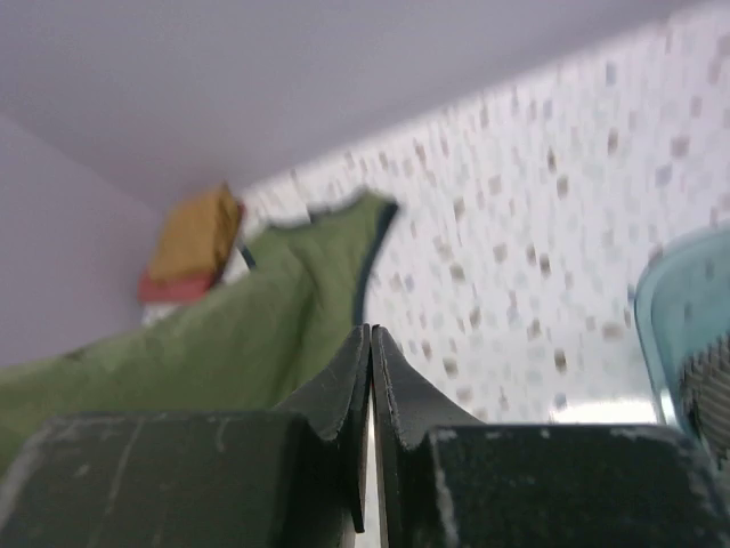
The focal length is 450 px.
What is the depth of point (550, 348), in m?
0.500
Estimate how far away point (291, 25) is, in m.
0.641
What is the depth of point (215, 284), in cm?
85.2
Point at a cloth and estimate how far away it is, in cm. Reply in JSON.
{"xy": [199, 233], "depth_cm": 86.7}
